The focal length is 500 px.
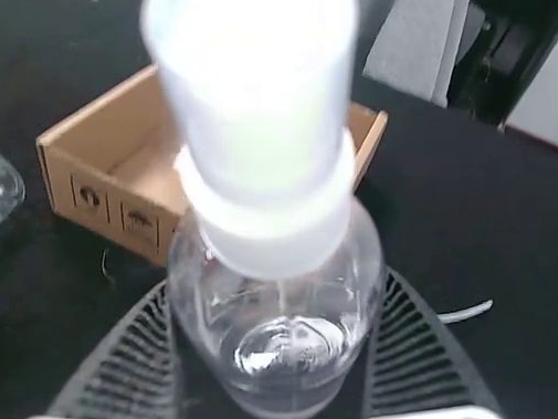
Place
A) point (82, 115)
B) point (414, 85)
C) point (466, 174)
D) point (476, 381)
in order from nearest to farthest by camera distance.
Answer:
point (476, 381) < point (82, 115) < point (466, 174) < point (414, 85)

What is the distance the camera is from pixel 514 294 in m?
0.310

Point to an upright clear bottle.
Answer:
(276,318)

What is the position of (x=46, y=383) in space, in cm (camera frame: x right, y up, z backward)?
(-10.4, -7.8, -23.6)

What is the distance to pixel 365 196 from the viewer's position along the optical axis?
1.133 ft

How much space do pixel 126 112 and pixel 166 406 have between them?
26.5 centimetres

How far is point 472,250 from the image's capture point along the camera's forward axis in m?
0.328

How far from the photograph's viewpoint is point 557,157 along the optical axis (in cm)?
41.2

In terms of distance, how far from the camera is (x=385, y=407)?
8.7 cm

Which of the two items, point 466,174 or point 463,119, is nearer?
point 466,174

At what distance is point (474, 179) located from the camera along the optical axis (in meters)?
0.376

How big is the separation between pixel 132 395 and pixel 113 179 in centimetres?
18.2

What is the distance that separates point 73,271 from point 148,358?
7.76 inches

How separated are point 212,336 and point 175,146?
0.258m

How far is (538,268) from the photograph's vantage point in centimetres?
32.8

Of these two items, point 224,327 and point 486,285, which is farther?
point 486,285

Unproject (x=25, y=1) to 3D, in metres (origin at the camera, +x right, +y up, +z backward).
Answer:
(-0.220, 0.181, -0.443)

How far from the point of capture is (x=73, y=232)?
29.1cm
